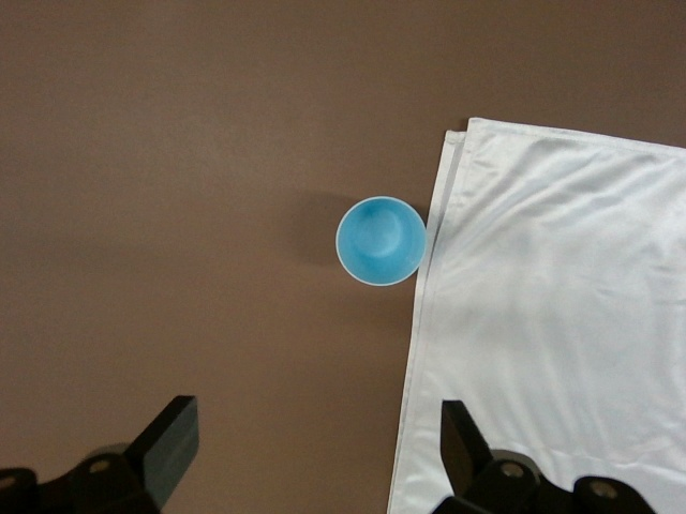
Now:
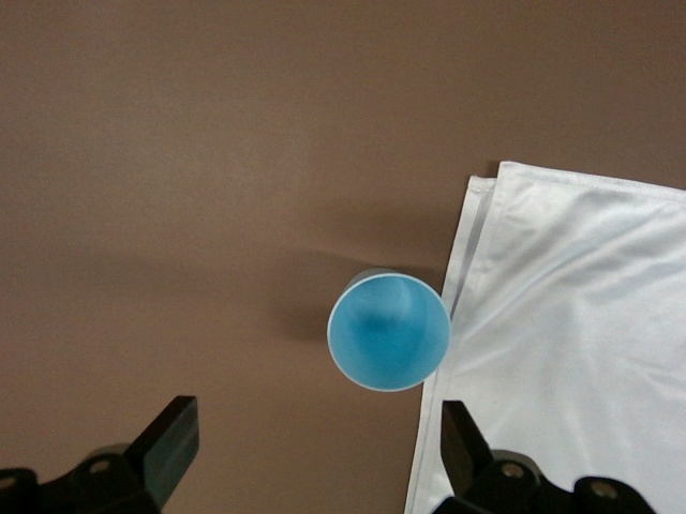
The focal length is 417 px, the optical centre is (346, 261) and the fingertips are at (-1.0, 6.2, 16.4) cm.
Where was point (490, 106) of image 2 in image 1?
[460, 75]
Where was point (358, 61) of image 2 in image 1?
[356, 44]
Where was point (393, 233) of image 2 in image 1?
[387, 178]
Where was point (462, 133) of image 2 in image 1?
[439, 97]
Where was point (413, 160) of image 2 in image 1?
[401, 119]
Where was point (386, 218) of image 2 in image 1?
[381, 166]
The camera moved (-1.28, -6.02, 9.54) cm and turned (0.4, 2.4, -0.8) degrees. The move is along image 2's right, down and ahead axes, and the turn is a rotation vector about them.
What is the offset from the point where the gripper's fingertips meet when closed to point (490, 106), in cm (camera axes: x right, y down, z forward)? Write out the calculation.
Match in image 1: (460, 75)
Lens distortion: small
Corrected for the turn = (460, 75) rotated by (-0.4, -2.4, 0.8) degrees = (444, 82)
Disparity in x = 444 - 490 = -46 px
Pixels from centre = 444 - 346 = 98 px
Depth = (focal length * move right - pixels from centre * move ahead) / disparity = (417 * (-1.28) - 98 * 9.54) / (-46) = (-533.76 - 934.92) / (-46) = -1468.68 / (-46) = 31.9 cm
Right of the camera: about 11.2 cm
Down from the camera: about -12.0 cm
Offset = (right, down, depth) - fingertips = (11.2, -12.0, 31.9) - (-1.0, 6.2, 16.4) = (12.2, -18.2, 15.5) cm
Between the fingers? no
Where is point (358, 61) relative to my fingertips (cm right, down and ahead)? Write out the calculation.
Match in image 1: (356, 44)
Lens distortion: small
Corrected for the turn = (356, 44) rotated by (-0.4, -2.4, 0.8) degrees = (342, 48)
Disparity in x = 342 - 358 = -16 px
Pixels from centre = 342 - 346 = -4 px
Depth = (focal length * move right - pixels from centre * move ahead) / disparity = (417 * (-1.28) - (-4) * 9.54) / (-16) = (-533.76 - (-38.16)) / (-16) = -495.6 / (-16) = 31.0 cm
Right of the camera = (x - centre x) * depth / focal length = (358 - 346) * 31.0 / 417 = 0.9 cm
Down from the camera = (y - centre y) * depth / focal length = (61 - 261) * 31.0 / 417 = -14.9 cm
Offset = (right, down, depth) - fingertips = (0.9, -14.9, 31.0) - (-1.0, 6.2, 16.4) = (1.9, -21.1, 14.6) cm
Between the fingers? no
